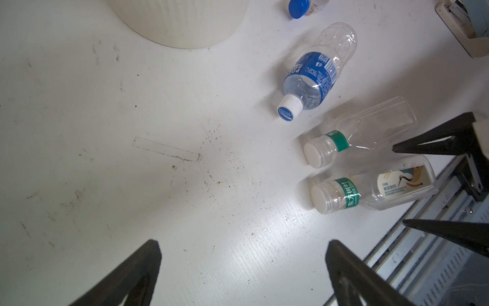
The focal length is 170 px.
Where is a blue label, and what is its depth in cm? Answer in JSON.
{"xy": [314, 66], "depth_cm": 22.7}
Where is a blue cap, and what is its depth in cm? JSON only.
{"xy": [299, 11], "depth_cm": 28.4}
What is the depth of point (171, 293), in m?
0.206
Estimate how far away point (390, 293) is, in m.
0.060
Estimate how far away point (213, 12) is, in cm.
20.9
